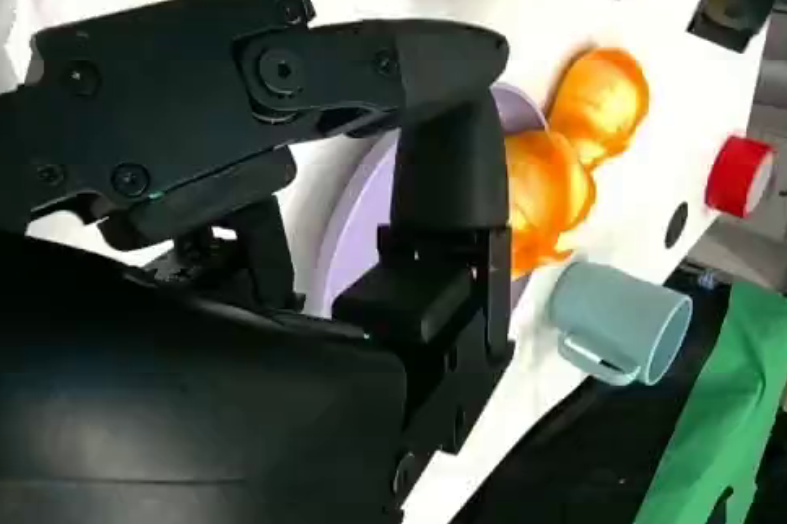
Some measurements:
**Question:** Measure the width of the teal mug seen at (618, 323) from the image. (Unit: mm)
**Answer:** About 114 mm

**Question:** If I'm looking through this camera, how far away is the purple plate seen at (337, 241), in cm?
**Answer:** About 28.0 cm

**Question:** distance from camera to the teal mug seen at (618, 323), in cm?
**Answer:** About 49.1 cm

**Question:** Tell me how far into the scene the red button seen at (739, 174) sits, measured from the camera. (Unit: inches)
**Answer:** About 28.9 in

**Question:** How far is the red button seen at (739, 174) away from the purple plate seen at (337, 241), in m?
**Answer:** About 0.615 m

